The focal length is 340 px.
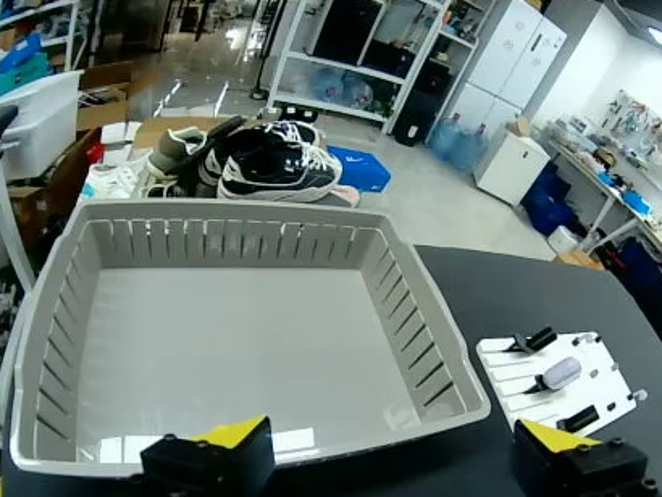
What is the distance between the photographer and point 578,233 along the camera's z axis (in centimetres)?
259.7

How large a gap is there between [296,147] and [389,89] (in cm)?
274.2

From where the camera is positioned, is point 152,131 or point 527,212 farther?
point 527,212

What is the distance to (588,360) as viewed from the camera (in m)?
0.386

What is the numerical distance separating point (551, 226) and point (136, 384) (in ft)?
10.258

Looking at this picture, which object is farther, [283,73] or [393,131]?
[393,131]

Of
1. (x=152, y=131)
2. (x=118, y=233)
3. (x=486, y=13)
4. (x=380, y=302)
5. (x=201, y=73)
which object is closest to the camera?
(x=118, y=233)

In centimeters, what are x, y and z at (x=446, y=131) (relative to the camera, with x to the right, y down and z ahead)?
(105.9, -116.4, 303.4)

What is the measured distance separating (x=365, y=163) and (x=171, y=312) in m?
1.286

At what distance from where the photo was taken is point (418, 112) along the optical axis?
3.046 m

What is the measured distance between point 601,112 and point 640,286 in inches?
86.84

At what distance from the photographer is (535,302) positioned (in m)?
0.470

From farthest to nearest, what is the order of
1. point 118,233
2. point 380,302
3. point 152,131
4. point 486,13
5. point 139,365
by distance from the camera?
point 486,13
point 152,131
point 380,302
point 118,233
point 139,365

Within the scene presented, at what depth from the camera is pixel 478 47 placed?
2.638 metres

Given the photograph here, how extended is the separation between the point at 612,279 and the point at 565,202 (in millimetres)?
2901

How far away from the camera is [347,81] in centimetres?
292.3

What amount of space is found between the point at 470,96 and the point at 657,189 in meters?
2.062

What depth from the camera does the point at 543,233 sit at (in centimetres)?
260.7

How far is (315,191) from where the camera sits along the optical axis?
706 millimetres

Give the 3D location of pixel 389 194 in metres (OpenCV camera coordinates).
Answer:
(0.388, -0.369, 2.264)

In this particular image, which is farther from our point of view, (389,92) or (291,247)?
(389,92)

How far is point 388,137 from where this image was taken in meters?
3.145

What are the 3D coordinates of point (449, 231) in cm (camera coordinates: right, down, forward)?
(76.3, -12.1, 212.2)
